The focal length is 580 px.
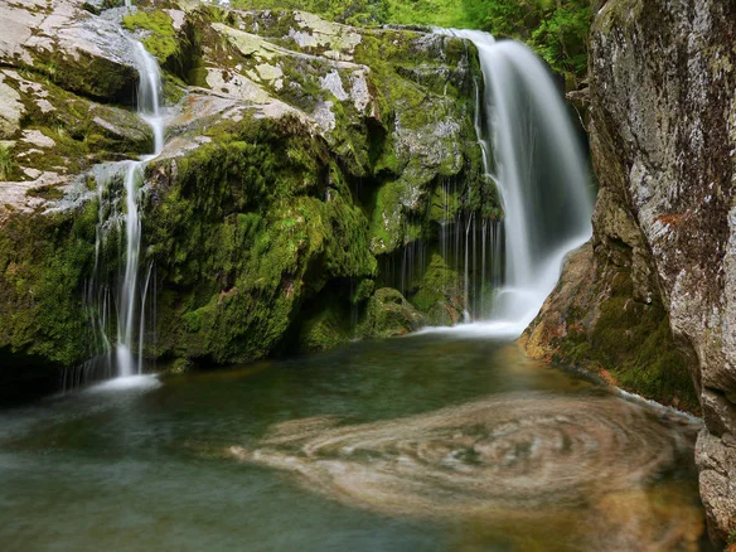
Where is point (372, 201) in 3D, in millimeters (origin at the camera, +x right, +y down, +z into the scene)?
(103, -1767, 13657)

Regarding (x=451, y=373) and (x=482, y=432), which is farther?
(x=451, y=373)

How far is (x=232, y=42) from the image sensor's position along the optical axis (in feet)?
45.1

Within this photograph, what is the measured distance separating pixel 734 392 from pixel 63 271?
710cm

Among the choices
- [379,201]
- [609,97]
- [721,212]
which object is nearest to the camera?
[721,212]

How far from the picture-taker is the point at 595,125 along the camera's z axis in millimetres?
7055

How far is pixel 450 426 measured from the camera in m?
6.02

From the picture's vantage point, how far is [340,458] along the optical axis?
5.27 m

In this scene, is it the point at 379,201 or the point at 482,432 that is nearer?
the point at 482,432

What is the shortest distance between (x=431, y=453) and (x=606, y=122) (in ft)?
11.4

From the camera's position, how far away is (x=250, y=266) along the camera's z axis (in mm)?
9367

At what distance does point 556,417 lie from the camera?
6.09 meters

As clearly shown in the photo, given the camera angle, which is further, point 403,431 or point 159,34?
point 159,34

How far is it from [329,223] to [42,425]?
597 cm

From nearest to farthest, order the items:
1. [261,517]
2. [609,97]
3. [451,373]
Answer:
[261,517], [609,97], [451,373]

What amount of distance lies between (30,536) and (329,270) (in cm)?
718

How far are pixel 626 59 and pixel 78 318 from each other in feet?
22.4

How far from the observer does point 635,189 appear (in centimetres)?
463

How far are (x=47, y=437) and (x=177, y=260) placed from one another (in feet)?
10.7

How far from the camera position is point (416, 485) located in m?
4.63

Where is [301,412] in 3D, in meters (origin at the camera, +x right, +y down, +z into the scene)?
(-0.77, 1.59, 6.75)

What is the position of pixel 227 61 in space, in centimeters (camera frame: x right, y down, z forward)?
(-319, -488, 1313)

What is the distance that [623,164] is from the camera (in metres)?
5.16
